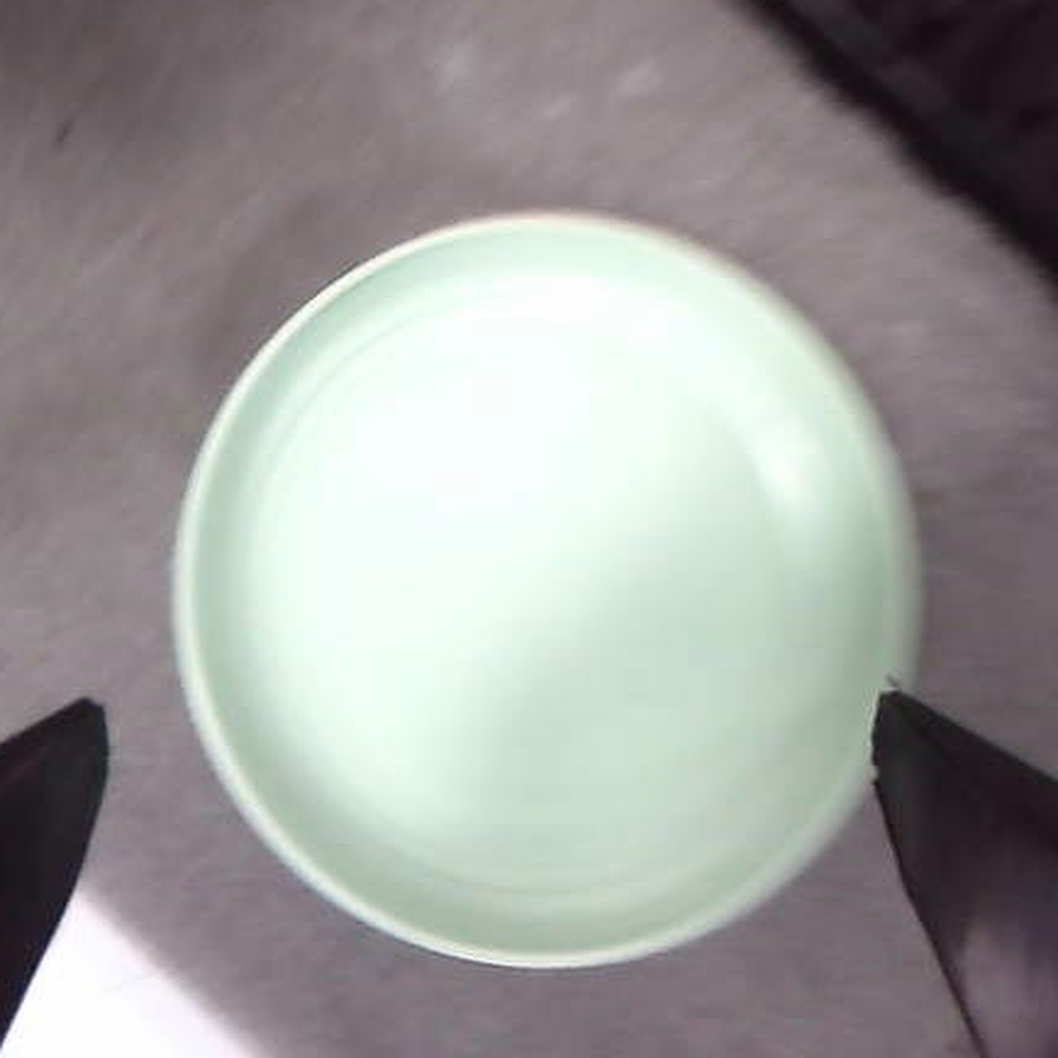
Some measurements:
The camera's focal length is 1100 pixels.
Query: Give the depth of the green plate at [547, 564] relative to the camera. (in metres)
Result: Looks like 0.327 metres.
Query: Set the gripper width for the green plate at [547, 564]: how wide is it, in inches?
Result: I'd say 8.1 inches.
